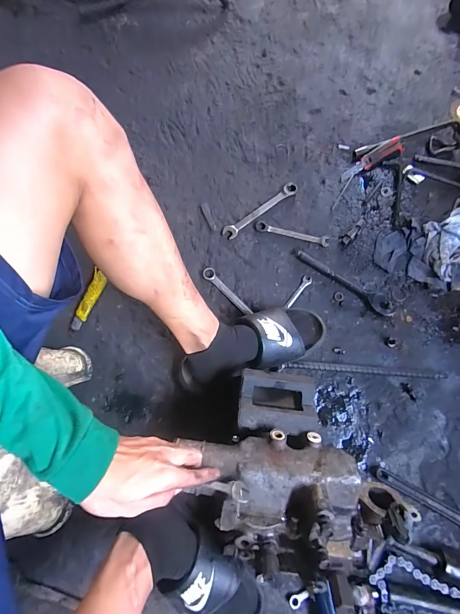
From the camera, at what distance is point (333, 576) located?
0.393 metres

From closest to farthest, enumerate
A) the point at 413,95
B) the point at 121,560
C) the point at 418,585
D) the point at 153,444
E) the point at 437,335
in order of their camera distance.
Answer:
the point at 153,444
the point at 121,560
the point at 418,585
the point at 437,335
the point at 413,95

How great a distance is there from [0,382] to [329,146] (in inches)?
33.96

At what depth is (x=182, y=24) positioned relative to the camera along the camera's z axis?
3.355ft

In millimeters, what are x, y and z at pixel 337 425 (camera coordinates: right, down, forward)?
(214, 235, 638)

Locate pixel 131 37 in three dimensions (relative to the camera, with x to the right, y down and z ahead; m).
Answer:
(-0.322, -0.881, 1.045)

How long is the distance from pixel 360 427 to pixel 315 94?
0.870 m

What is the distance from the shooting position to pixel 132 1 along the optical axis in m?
1.041

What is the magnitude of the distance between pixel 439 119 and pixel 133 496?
1079 mm

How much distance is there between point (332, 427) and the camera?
63.6 centimetres

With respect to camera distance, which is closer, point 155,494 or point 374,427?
point 155,494

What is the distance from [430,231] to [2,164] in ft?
2.705

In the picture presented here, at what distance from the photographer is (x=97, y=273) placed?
2.342ft

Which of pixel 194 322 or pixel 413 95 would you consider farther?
pixel 413 95

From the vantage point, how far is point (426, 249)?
0.736m

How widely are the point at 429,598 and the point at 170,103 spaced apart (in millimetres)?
1289

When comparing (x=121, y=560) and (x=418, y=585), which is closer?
(x=121, y=560)

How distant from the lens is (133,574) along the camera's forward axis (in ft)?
1.463

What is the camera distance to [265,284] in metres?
0.735

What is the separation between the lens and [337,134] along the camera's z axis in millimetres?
847

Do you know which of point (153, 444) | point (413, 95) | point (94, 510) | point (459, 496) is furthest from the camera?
point (413, 95)

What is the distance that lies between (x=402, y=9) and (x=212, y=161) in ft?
2.596

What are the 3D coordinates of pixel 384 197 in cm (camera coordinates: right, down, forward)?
(38.0, -27.0, 78.7)
